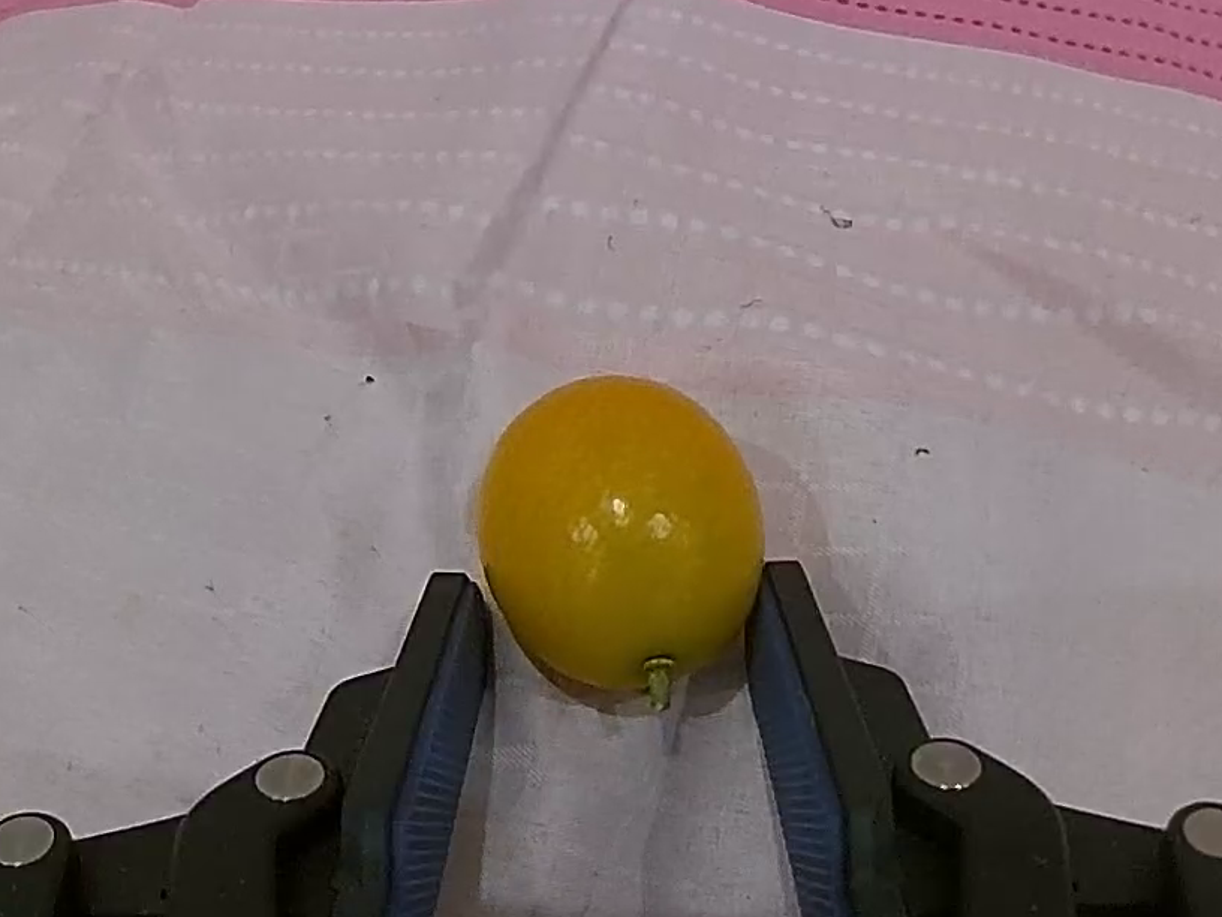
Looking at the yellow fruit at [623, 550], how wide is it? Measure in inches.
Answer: About 1.4 inches.
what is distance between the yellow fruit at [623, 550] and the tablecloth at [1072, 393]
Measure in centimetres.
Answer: About 8.6 centimetres.
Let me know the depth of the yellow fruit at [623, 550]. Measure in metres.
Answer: About 0.102 metres.
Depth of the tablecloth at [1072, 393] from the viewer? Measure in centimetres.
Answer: About 14.1 centimetres.
